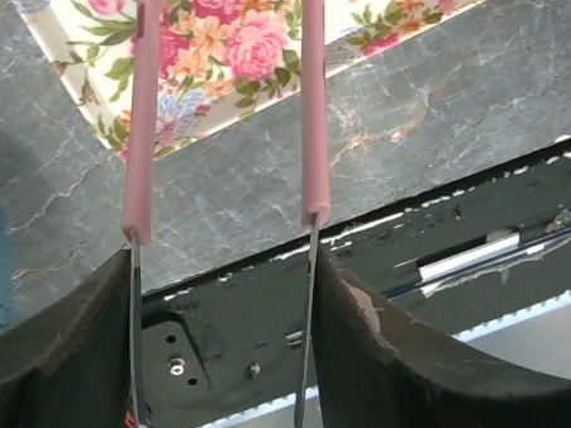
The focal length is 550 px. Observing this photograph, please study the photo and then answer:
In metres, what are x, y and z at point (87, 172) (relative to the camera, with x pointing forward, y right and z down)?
(0.283, -0.106, -0.022)

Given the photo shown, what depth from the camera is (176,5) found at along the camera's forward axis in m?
0.250

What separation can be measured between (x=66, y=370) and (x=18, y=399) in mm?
18

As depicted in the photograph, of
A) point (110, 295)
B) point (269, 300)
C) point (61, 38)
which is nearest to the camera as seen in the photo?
point (110, 295)

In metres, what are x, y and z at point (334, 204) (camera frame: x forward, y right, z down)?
(0.331, 0.028, -0.006)

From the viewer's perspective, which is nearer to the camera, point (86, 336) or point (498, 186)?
point (86, 336)

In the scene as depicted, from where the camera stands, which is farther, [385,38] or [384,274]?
[384,274]

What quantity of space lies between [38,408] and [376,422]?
0.046 meters

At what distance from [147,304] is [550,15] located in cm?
28.2

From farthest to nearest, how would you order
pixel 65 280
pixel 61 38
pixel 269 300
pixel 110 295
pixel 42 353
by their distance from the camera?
pixel 269 300 > pixel 65 280 > pixel 61 38 > pixel 110 295 > pixel 42 353

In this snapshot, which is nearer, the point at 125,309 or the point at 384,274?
the point at 125,309

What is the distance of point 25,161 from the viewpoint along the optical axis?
0.890ft

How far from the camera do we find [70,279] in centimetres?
31.2

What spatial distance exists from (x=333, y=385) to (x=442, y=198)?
0.258m

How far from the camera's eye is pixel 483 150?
0.338 m

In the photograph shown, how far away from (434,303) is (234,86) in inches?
8.20

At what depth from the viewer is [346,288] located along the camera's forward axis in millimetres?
112

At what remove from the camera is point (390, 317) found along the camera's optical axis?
0.324 feet

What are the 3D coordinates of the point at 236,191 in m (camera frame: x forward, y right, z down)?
(0.311, -0.029, -0.013)

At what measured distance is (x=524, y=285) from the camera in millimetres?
398

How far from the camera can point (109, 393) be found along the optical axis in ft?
0.336

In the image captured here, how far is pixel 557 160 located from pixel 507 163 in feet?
0.108

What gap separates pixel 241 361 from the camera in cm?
36.7
